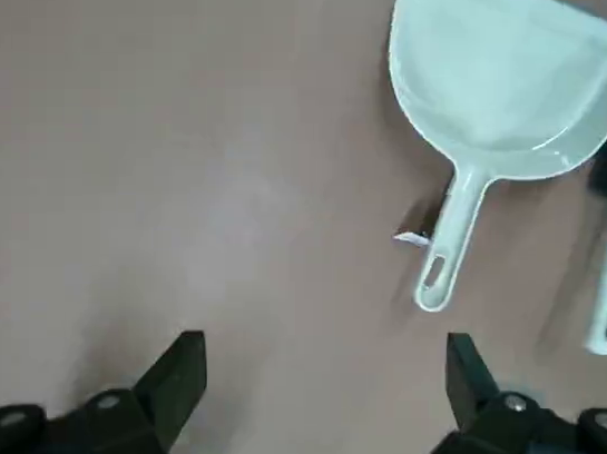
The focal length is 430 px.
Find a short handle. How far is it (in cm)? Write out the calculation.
Location: (452, 233)
Edge pixels: (426, 309), (475, 171)
Apparent size = √((475 - 426)² + (309 - 171)²) = 146 px
Physical size ≈ 13.0 cm
Depth = focal length · physical size / apparent size = 430 · 13.0 / 146 = 38.3 cm
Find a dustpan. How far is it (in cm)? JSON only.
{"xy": [514, 80], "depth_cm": 40.8}
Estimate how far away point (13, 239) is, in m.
0.45
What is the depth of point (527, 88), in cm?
41.0
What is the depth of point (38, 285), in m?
0.46
